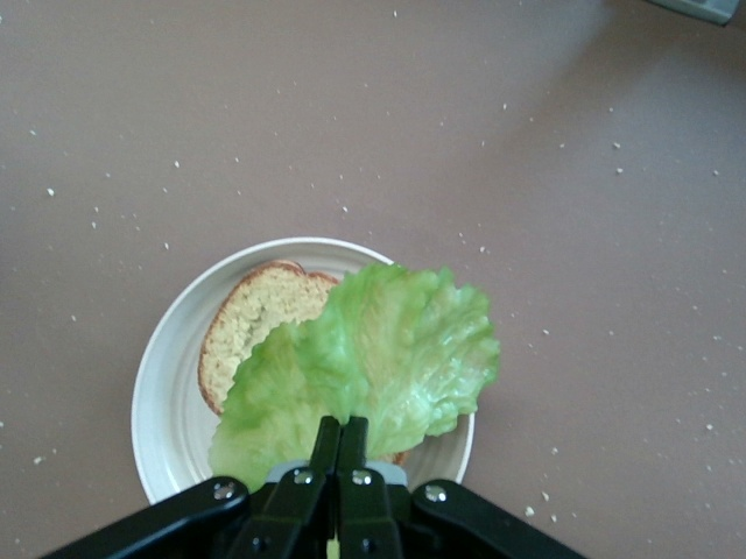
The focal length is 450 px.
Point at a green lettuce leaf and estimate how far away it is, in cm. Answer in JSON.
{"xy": [400, 352], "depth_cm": 16.6}
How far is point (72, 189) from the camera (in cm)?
32.9
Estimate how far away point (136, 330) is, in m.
0.303
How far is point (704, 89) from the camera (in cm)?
32.4
